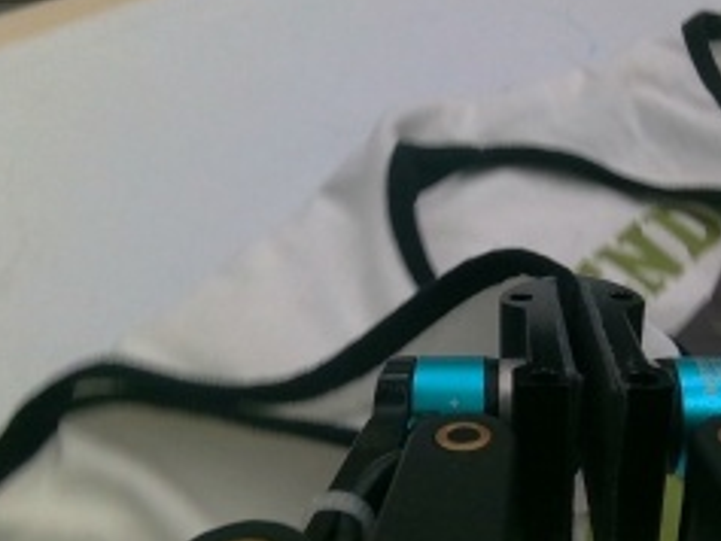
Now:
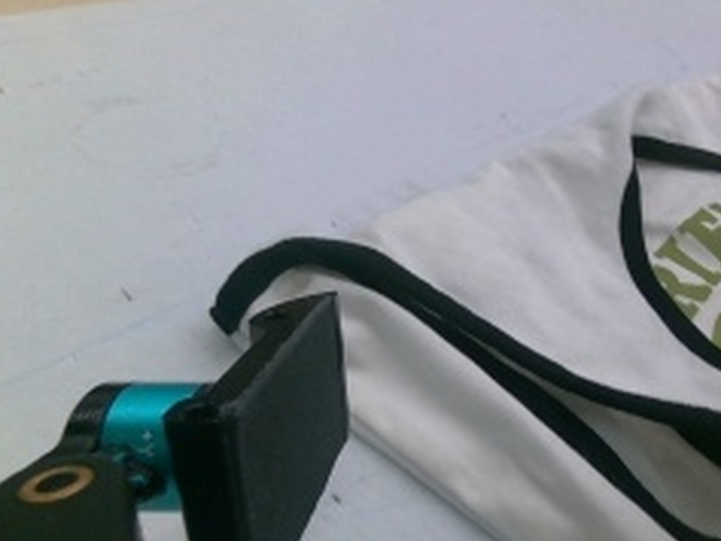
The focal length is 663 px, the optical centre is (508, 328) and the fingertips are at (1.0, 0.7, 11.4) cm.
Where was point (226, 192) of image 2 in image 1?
[11, 328]
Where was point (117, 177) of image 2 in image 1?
out of view
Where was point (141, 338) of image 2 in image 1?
out of view
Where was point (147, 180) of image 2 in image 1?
out of view
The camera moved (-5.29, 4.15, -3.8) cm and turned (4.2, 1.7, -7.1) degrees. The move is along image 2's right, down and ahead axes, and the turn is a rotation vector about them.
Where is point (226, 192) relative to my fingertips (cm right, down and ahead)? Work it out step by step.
In image 1: (11, 328)
Lens distortion: small
Corrected for the turn = (11, 328) rotated by (-4.2, -1.7, 7.1) degrees = (-19, 313)
Parallax in x = -19 - 226 = -245 px
Pixels from centre = -19 - 508 = -527 px
Depth = (focal length * move right - pixels from centre * move ahead) / parallax = (663 * (-5.29) - (-527) * (-3.8)) / (-245) = (-3507.27 - 2002.6) / (-245) = -5509.87 / (-245) = 22.5 cm
Right of the camera = (x - centre x) * depth / focal length = (226 - 508) * 22.5 / 663 = -9.6 cm
Down from the camera = (y - centre y) * depth / focal length = (192 - 328) * 22.5 / 663 = -4.6 cm
Offset = (right, down, depth) - fingertips = (-9.6, -4.6, 22.5) - (1.0, 0.7, 11.4) = (-10.6, -5.3, 11.1) cm
Between the fingers? no
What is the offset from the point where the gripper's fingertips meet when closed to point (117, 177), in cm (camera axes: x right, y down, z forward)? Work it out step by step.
In image 1: out of view, so can't triangulate
Depth ~ 21.9 cm
Right of the camera ~ -13.1 cm
Down from the camera ~ -5.0 cm
Offset = (right, down, depth) - fingertips = (-13.1, -5.0, 21.9) - (1.0, 0.7, 11.4) = (-14.1, -5.7, 10.5) cm
Between the fingers? no
